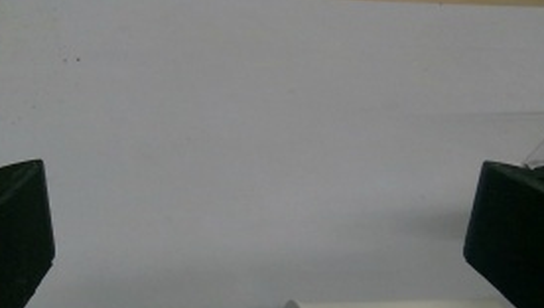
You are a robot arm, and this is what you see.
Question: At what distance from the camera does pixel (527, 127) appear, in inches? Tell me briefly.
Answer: Relative to the camera, pixel (527, 127) sits at a depth of 12.7 in.

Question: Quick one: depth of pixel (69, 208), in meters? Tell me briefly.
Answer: From the lens, pixel (69, 208) is about 0.190 m away.

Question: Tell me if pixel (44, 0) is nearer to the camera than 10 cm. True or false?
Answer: False

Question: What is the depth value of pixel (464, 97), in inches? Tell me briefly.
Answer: Pixel (464, 97) appears at a camera distance of 13.1 in.

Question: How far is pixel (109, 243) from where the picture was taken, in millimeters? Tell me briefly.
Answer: In camera coordinates, pixel (109, 243) has a depth of 183 mm.

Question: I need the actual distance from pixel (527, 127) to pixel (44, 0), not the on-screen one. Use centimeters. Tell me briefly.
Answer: The direct distance between pixel (527, 127) and pixel (44, 0) works out to 36.3 cm.

